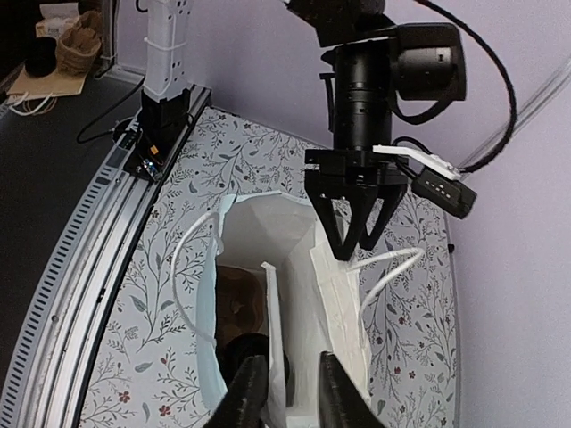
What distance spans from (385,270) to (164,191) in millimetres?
479

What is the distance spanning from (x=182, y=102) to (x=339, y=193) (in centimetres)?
37.1

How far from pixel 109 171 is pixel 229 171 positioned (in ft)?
0.807

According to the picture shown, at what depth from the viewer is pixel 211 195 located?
570 millimetres

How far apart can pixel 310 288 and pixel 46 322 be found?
0.408m

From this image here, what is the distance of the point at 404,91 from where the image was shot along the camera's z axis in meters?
0.233

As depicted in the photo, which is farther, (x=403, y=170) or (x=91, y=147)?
(x=91, y=147)

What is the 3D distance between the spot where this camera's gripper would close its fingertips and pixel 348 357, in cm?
18.8

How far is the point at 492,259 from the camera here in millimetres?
604

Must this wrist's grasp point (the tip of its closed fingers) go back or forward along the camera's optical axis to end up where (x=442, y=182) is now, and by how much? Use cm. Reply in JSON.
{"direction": "forward", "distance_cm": 12.2}

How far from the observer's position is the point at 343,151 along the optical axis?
0.788ft

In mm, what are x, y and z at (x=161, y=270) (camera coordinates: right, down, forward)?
(-207, 97, 465)

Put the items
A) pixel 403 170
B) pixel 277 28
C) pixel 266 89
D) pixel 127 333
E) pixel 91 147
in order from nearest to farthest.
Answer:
pixel 403 170
pixel 127 333
pixel 91 147
pixel 277 28
pixel 266 89

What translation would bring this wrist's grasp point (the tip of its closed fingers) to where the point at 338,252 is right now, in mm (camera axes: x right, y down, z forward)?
(46, -14, 184)

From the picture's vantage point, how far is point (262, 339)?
0.344 meters

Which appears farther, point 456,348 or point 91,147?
point 456,348

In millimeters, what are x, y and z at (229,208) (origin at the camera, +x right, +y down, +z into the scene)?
(-51, -3, 268)

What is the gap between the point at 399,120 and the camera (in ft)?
2.329

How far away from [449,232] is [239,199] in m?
0.719

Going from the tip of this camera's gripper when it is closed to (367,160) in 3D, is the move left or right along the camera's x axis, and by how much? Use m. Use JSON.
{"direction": "right", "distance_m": 0.062}

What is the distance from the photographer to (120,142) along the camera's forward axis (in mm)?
557

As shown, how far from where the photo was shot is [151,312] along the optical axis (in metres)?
0.425

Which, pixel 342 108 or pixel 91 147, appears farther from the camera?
pixel 91 147

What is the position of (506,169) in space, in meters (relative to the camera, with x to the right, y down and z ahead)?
(0.556, -0.107, 0.628)

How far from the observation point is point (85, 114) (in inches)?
21.88

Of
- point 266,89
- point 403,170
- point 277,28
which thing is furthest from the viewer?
point 266,89

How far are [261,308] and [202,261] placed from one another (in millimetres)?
132
